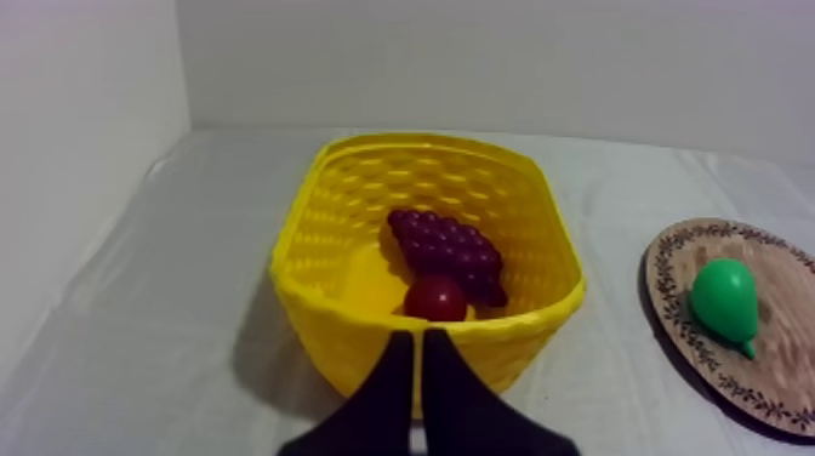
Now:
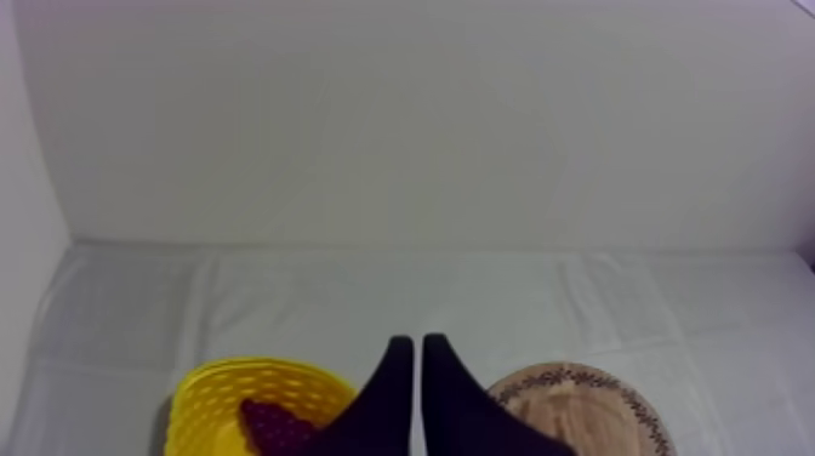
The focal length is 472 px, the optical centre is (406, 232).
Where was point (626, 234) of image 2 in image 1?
[759, 128]
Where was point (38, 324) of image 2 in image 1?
[142, 179]
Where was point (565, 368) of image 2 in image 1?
[731, 224]
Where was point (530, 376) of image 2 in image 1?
[699, 226]
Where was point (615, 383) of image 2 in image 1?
[782, 242]
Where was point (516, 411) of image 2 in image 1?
[693, 253]
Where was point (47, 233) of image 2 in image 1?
[169, 100]
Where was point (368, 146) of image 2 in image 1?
[503, 4]
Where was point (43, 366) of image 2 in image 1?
[138, 216]
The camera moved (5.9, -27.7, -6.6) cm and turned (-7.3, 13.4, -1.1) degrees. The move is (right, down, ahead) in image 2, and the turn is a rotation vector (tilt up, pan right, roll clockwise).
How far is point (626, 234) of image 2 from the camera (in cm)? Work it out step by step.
Same point in image 1: (759, 128)
Lens distortion: too large to triangulate
Estimated depth ≈ 84.2 cm
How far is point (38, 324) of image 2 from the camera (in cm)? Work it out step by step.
Same point in image 1: (142, 179)
Lens distortion: too large to triangulate
Estimated depth ≈ 51.5 cm
